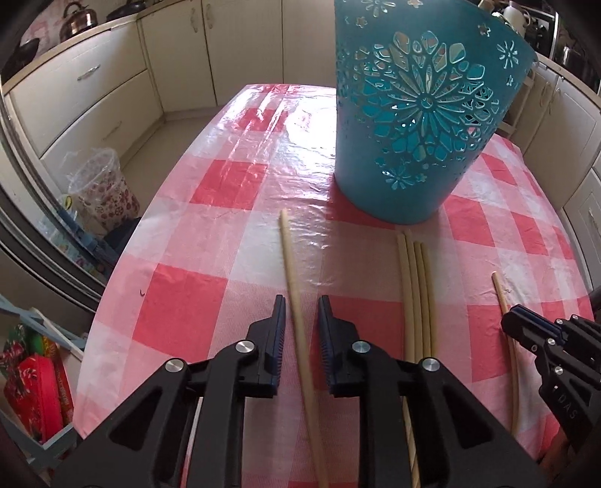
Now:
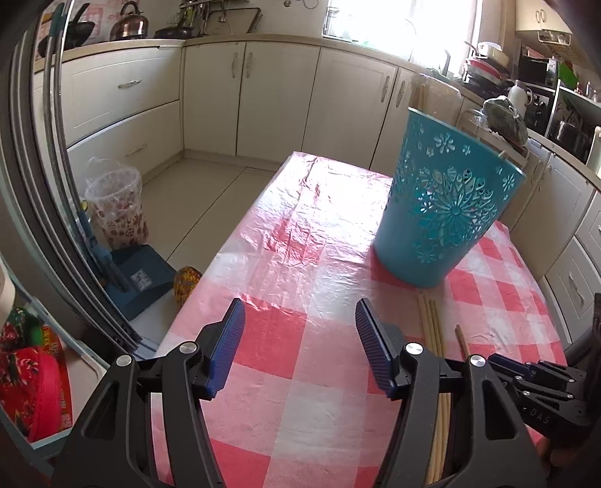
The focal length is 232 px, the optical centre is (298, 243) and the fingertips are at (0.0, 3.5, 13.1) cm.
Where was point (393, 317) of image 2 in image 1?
[356, 270]
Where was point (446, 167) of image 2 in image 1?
[390, 34]
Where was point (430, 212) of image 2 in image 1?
[386, 111]
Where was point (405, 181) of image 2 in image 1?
[343, 76]
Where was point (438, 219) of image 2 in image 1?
[400, 119]
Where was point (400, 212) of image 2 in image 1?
[348, 120]
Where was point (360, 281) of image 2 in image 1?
[309, 223]
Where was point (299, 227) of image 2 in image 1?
[235, 166]
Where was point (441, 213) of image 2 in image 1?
[403, 110]
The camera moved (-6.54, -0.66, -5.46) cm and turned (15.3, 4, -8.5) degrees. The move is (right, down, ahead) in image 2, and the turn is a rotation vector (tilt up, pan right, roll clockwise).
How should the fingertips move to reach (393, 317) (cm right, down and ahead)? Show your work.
Match in image 1: (356, 270)
Lens distortion: too large to triangulate
Depth by eye ~ 19.1 cm
Right of the camera ~ 8.6 cm
Down from the camera ~ 6.7 cm
Offset = (right, down, depth) - fingertips = (8.6, 6.7, 19.1) - (0.0, 3.5, 13.1) = (8.6, 3.2, 6.0) cm
Between the fingers? no
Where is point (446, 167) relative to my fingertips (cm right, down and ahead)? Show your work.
Match in image 1: (390, 34)
Lens distortion: too large to triangulate
Depth by eye ~ 14.3 cm
Right of the camera ~ 11.2 cm
Down from the camera ~ -5.8 cm
Offset = (right, down, depth) - fingertips = (11.2, -5.8, 14.3) - (0.0, 3.5, 13.1) = (11.2, -9.3, 1.2) cm
Between the fingers? no
